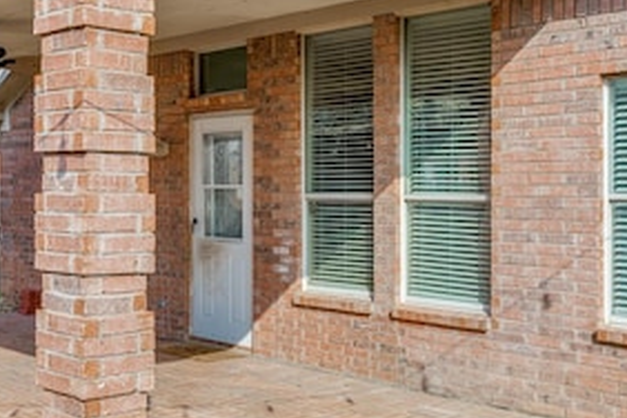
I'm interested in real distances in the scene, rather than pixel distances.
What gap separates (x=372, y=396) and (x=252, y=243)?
2.04m

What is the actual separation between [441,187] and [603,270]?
1.35m

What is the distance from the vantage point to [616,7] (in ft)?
19.4

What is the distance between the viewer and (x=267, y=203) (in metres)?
8.09

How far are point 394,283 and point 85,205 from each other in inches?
159

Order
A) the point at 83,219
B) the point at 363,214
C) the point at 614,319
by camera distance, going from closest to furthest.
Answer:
1. the point at 83,219
2. the point at 614,319
3. the point at 363,214

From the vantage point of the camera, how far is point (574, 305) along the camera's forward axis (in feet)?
20.3

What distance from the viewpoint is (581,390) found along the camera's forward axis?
20.3 ft

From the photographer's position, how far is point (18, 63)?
1057 centimetres

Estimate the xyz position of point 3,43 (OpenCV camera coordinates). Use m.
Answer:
(-3.05, -1.64, 8.59)

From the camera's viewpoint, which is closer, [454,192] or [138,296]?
[138,296]

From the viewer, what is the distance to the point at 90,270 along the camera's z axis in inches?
136

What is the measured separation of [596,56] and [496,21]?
767 millimetres

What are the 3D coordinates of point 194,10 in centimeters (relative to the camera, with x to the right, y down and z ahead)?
(-95, -160, 722)

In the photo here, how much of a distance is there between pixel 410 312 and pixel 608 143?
1886mm

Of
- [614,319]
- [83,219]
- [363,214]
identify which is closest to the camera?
[83,219]

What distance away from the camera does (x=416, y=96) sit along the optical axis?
7.11 m

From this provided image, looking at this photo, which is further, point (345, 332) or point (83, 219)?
point (345, 332)

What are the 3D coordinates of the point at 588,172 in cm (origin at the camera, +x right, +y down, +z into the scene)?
(169, -24, 608)

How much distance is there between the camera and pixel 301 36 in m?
7.82

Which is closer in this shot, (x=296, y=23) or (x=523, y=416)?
(x=523, y=416)

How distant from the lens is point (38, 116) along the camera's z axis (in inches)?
143

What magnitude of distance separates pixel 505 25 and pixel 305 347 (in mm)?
3103
